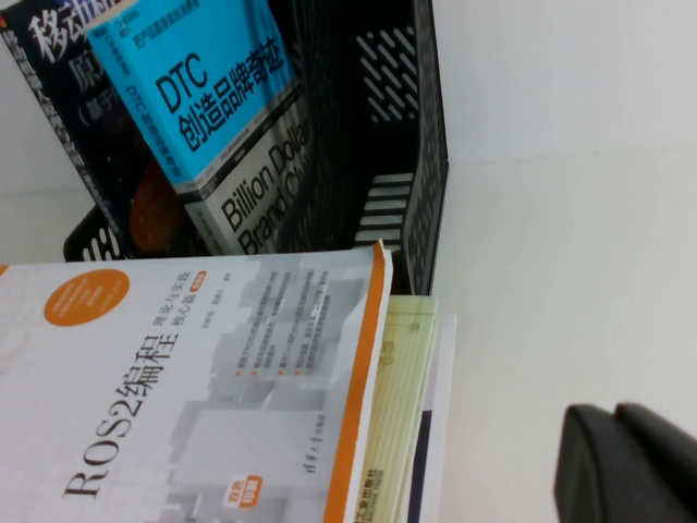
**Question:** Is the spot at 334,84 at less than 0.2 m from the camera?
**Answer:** no

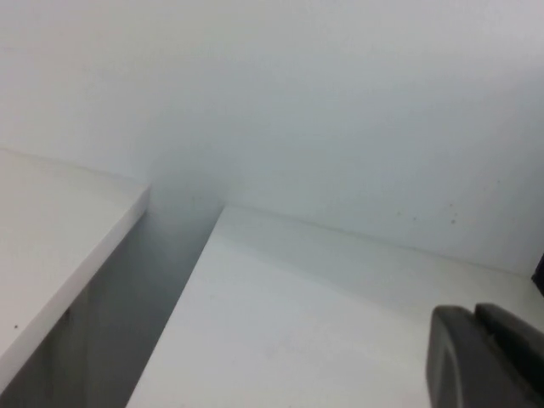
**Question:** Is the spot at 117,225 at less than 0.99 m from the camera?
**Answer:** yes

